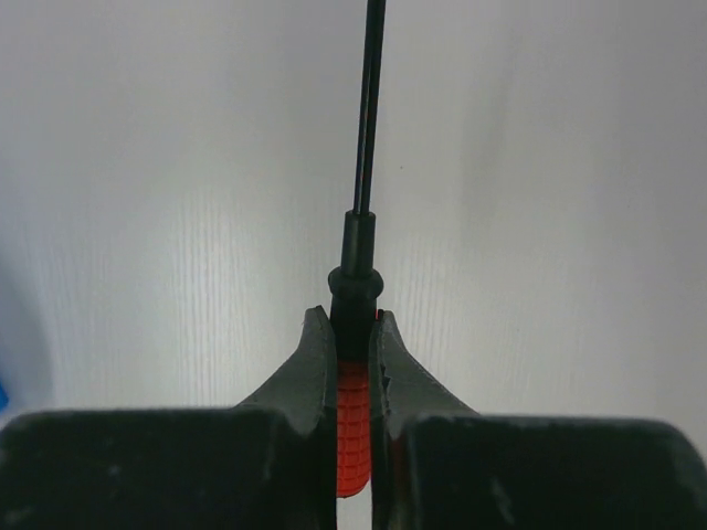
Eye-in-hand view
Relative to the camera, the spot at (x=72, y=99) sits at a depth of 31.9 cm.
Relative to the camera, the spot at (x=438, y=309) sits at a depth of 34.3 cm.
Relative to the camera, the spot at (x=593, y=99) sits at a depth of 30.8 cm.
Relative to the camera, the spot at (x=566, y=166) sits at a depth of 31.8 cm.
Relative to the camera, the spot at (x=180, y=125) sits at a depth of 32.0 cm.
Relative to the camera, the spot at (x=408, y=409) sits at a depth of 7.5 cm.
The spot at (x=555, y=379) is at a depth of 35.2 cm.
